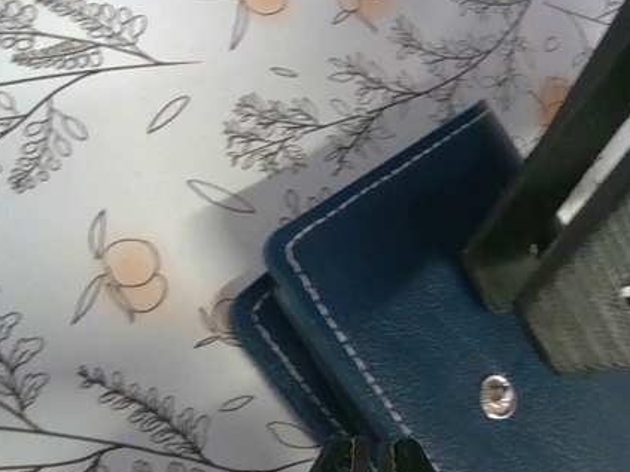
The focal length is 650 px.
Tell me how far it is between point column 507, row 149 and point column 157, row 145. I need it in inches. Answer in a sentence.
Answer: A string stretched from point column 507, row 149 to point column 157, row 145 would measure 3.0 inches.
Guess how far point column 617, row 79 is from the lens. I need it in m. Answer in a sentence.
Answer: Along the camera's viewing axis, point column 617, row 79 is 0.124 meters out.
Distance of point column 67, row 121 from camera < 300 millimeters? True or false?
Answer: True.
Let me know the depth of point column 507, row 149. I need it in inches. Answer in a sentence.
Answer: Relative to the camera, point column 507, row 149 sits at a depth of 5.8 inches.
